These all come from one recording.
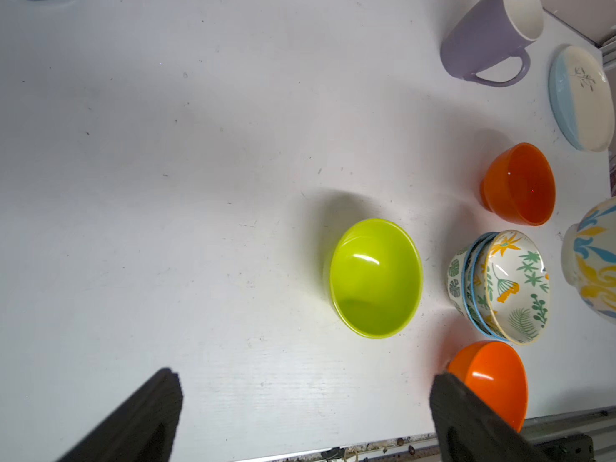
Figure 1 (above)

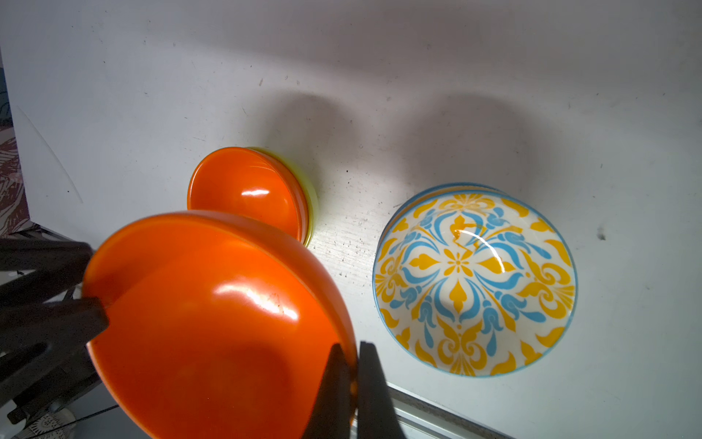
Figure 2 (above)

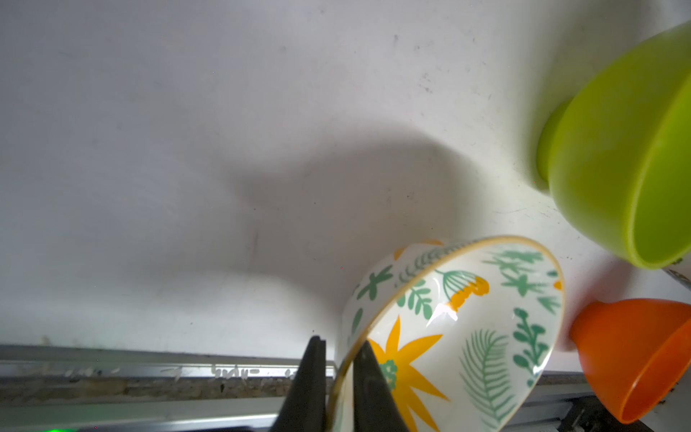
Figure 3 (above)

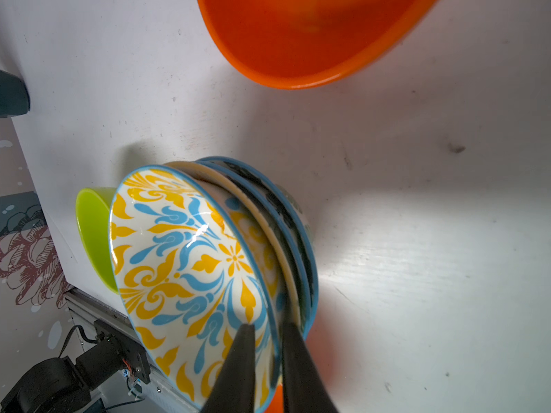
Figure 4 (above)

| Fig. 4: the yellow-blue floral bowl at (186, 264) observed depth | 16.2 centimeters |
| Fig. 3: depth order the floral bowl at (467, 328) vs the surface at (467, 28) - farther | The floral bowl at (467, 328) |
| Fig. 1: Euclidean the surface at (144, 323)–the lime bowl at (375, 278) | 23.7 centimeters |
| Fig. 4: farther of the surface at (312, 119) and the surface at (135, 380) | The surface at (135, 380) |
